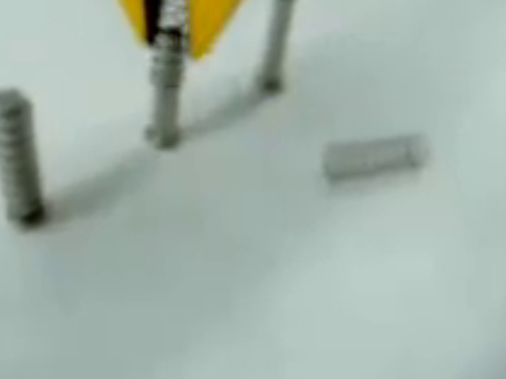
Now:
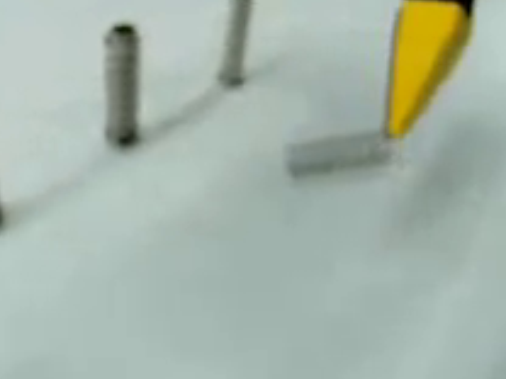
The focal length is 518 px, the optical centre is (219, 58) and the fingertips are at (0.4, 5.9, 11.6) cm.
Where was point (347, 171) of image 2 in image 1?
[382, 177]
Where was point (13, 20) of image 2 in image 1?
[50, 19]
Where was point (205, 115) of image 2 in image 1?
[244, 119]
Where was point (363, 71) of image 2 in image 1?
[398, 79]
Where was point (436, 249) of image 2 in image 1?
[465, 256]
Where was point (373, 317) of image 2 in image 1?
[405, 320]
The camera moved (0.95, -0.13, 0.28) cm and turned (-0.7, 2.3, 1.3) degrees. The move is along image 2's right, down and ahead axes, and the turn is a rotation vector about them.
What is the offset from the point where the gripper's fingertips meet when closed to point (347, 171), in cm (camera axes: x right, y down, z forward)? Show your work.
Same point in image 1: (382, 177)
Lens distortion: too large to triangulate
Depth by eye ≈ 23.3 cm
Right of the camera ≈ 5.9 cm
Down from the camera ≈ 5.3 cm
From the fingertips = (right, down, depth) - fingertips = (5.9, 5.3, 23.3) - (0.4, 5.9, 11.6) = (5.5, -0.6, 11.7) cm
Between the fingers? no
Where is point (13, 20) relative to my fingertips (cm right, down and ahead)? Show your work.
Same point in image 1: (50, 19)
Lens distortion: too large to triangulate
Depth by eye ≈ 32.5 cm
Right of the camera ≈ -13.8 cm
Down from the camera ≈ -2.5 cm
From the fingertips = (right, down, depth) - fingertips = (-13.8, -2.5, 32.5) - (0.4, 5.9, 11.6) = (-14.2, -8.4, 20.9) cm
Between the fingers? no
